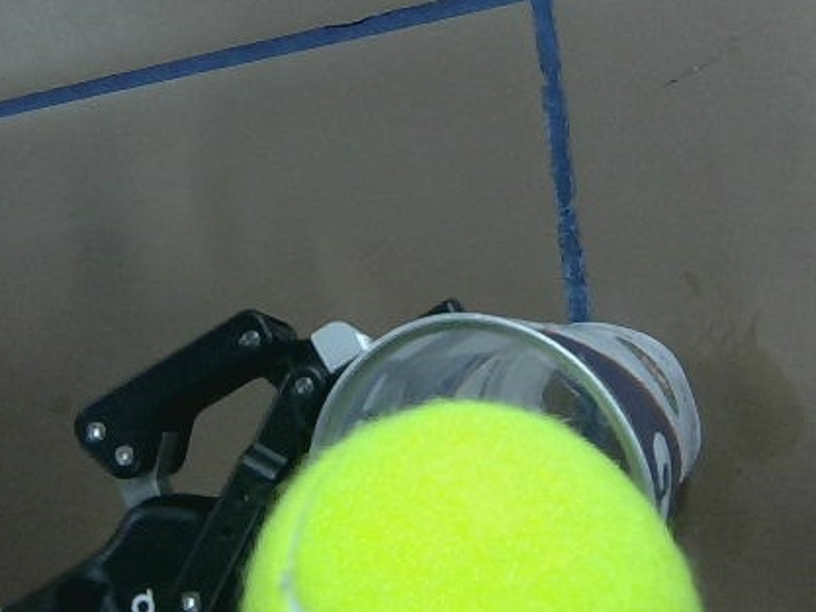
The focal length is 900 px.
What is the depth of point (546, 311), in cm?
40.5
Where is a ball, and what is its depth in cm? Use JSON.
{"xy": [462, 538], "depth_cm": 12.8}
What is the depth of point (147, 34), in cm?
50.6
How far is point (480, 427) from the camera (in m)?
0.14
